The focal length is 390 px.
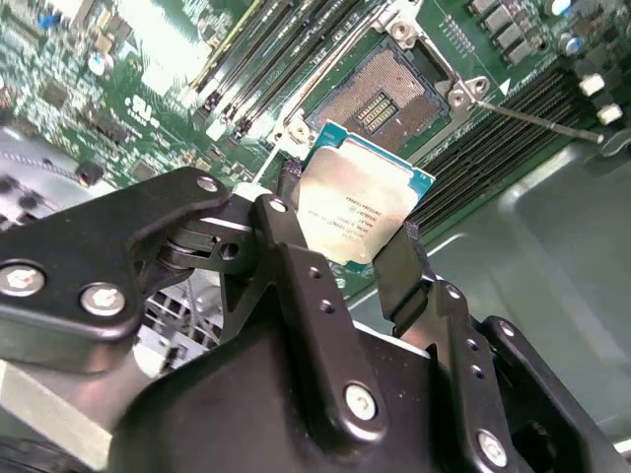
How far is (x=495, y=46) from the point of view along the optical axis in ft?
0.62

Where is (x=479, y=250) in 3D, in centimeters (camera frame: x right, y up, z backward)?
(9.5, -1.0, -22.5)

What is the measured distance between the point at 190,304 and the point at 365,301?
136 millimetres

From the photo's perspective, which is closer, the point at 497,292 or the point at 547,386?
the point at 547,386

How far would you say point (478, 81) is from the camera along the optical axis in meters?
0.20

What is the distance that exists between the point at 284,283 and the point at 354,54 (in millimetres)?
150

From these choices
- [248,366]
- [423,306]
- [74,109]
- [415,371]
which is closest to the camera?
[248,366]

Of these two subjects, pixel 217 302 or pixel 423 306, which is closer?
pixel 423 306

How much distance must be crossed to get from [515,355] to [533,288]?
0.09 metres

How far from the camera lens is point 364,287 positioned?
28.3 centimetres

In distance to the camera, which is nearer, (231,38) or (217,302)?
(231,38)

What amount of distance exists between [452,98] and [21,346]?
0.20 m

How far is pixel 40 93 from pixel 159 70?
0.07 metres

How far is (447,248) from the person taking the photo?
0.25m

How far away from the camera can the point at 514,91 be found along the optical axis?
202mm

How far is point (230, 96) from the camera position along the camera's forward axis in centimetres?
20.1

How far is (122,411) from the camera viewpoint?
58 millimetres

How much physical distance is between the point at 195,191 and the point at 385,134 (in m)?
0.14

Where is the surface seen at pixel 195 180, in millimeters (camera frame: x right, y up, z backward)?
(-32, 14, -104)

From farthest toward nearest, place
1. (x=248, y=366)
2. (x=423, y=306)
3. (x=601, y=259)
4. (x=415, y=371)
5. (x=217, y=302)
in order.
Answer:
(x=217, y=302) > (x=601, y=259) > (x=423, y=306) > (x=415, y=371) > (x=248, y=366)

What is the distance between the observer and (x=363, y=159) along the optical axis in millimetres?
140

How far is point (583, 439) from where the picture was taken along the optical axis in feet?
0.28

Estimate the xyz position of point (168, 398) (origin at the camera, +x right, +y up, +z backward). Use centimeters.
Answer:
(-2.1, -2.4, -5.6)
